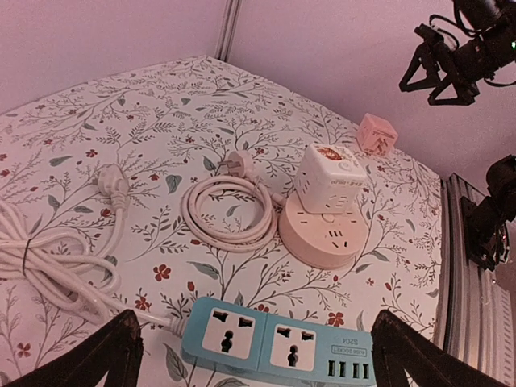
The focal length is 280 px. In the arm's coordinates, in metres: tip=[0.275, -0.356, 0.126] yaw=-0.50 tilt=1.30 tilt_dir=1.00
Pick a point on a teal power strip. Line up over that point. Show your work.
Teal power strip: at (251, 344)
Where the gripper would land: (214, 380)
Gap right in the picture ≈ 0.021 m
Gap up in the picture ≈ 0.024 m
Picture right, in the arm's axes = (cos(yaw), sin(yaw)) = (cos(-0.50), sin(-0.50)) = (0.878, -0.479)
Picture up, in the arm's axes = (-sin(yaw), cos(yaw)) = (0.479, 0.878)
Move = gap right × picture right + gap up × picture up = 0.021 × (0.878, -0.479) + 0.024 × (0.479, 0.878) = (0.030, 0.011) m
Target = tip + move = (0.275, -0.356) + (0.030, 0.011) = (0.305, -0.345) m
Length of the move = √(0.030² + 0.011²) = 0.032 m
Already lined up (within 0.02 m)? 0.032 ≥ 0.02, so no
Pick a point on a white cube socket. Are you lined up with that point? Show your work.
White cube socket: at (330, 177)
Where the gripper would land: (214, 380)
Gap right in the picture ≈ 0.085 m
Gap up in the picture ≈ 0.167 m
Picture right, in the arm's axes = (cos(yaw), sin(yaw)) = (cos(-0.50), sin(-0.50)) = (0.878, -0.479)
Picture up, in the arm's axes = (-sin(yaw), cos(yaw)) = (0.479, 0.878)
Move = gap right × picture right + gap up × picture up = 0.085 × (0.878, -0.479) + 0.167 × (0.479, 0.878) = (0.155, 0.106) m
Target = tip + move = (0.275, -0.356) + (0.155, 0.106) = (0.430, -0.250) m
Length of the move = √(0.155² + 0.106²) = 0.188 m
Lined up (within 0.02 m)? 0.188 ≥ 0.02, so no
